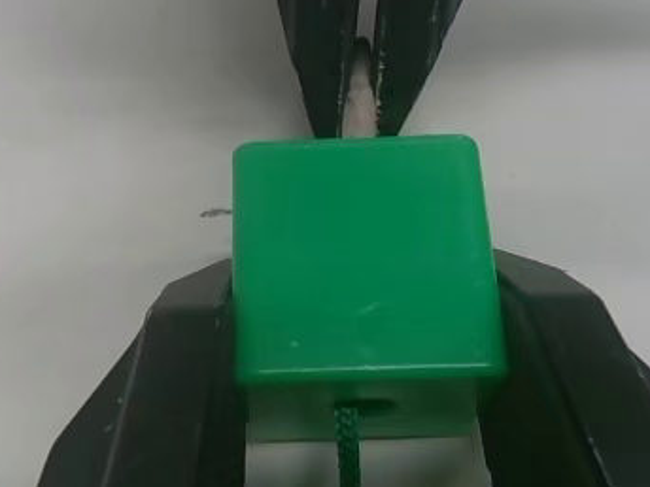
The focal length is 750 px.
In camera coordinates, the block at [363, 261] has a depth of 8 cm.
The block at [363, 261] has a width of 3 cm.
